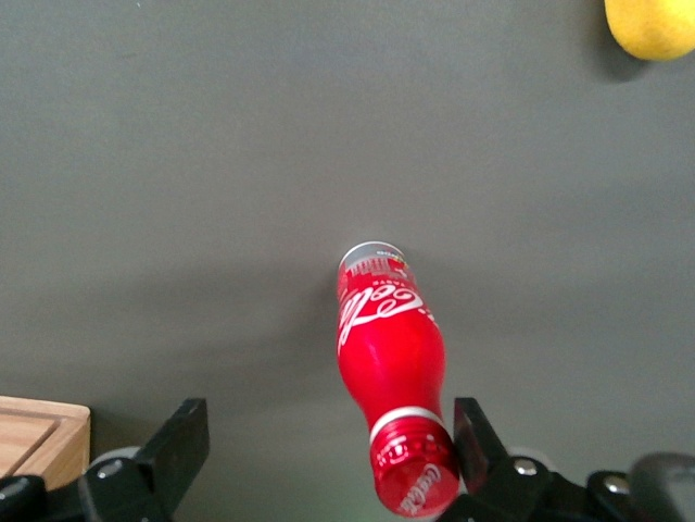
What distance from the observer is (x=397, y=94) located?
270 millimetres

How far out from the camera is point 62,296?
29.0 centimetres

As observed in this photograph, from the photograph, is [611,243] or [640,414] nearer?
[611,243]

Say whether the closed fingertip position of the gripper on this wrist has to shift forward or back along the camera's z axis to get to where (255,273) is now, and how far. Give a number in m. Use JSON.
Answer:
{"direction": "forward", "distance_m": 0.142}

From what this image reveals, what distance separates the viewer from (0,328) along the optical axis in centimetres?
29.2

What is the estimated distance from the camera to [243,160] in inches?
10.79

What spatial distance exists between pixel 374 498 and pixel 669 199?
1.105ft

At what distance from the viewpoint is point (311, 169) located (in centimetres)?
27.9

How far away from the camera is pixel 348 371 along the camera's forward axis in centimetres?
17.1

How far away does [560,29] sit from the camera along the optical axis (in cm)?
26.5

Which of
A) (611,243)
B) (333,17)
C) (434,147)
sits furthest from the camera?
(611,243)

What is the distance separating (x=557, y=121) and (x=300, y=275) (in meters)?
0.206

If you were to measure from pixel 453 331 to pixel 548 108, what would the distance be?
6.72 inches

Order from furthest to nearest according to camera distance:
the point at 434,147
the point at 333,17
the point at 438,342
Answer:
the point at 434,147 > the point at 333,17 > the point at 438,342

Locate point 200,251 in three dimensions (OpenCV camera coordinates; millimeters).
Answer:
(-105, -7, 289)

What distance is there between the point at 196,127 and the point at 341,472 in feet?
0.963

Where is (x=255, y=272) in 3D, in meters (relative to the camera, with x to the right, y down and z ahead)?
(-0.068, 0.008, 0.296)

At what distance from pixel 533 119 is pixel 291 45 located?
16.6 cm

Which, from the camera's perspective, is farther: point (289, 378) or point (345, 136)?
point (289, 378)

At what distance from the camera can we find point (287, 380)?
0.324m

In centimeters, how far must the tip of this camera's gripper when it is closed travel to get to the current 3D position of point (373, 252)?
13.1

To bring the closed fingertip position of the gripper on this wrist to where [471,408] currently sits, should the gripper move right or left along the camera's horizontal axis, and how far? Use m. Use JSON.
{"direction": "right", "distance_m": 0.046}

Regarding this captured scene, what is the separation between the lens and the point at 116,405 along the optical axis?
315 mm

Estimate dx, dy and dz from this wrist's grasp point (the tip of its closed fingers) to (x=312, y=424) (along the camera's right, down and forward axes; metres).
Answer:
(-0.023, 0.079, 0.183)

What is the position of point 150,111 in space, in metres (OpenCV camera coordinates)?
(-0.127, -0.094, 0.261)

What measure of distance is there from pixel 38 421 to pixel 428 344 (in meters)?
0.290
